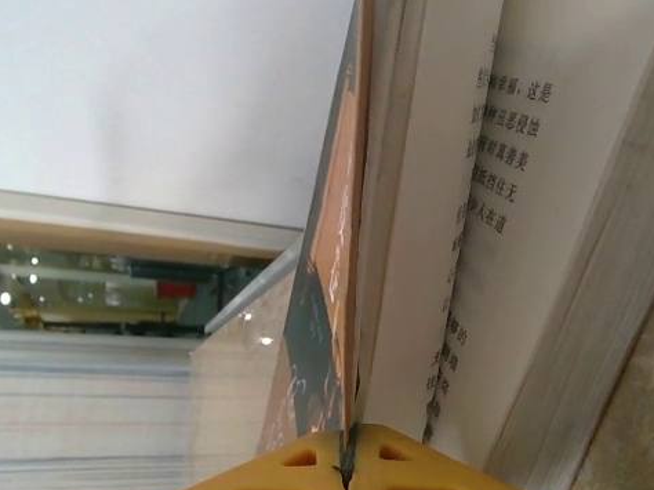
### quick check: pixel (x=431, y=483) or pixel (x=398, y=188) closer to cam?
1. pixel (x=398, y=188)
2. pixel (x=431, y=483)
2.

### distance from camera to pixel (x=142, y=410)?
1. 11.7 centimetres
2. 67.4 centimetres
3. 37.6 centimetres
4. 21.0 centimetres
2.

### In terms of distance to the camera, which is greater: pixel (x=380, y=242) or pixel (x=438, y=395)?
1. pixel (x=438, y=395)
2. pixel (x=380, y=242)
1.

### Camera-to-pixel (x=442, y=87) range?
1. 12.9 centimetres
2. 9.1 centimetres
2.

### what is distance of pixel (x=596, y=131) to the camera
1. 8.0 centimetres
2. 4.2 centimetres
1.

